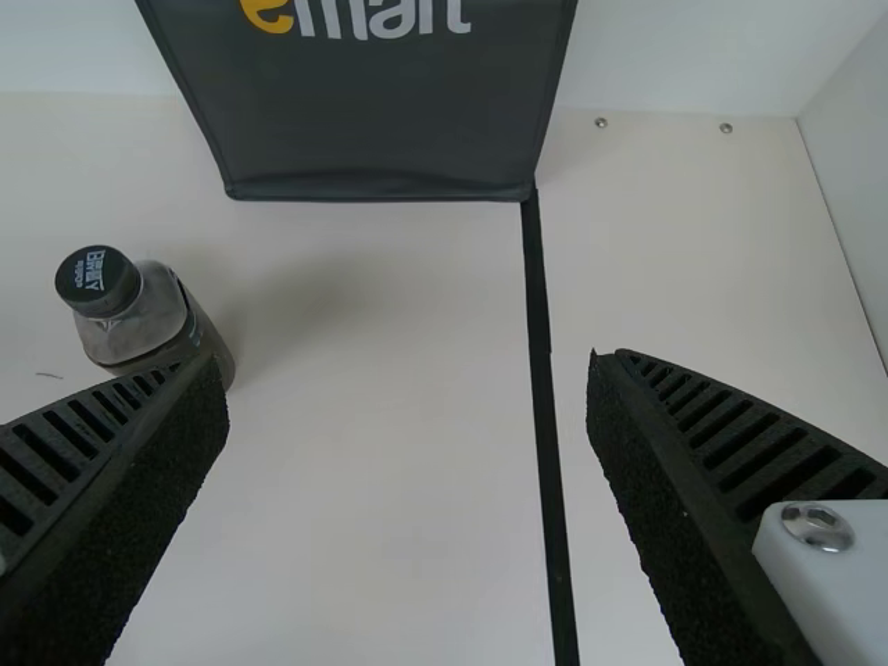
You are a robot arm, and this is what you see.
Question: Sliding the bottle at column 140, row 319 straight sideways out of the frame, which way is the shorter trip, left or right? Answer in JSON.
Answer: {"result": "left"}

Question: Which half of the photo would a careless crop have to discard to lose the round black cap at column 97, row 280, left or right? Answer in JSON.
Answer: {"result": "left"}

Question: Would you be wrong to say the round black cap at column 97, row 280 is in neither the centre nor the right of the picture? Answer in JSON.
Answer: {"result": "no"}

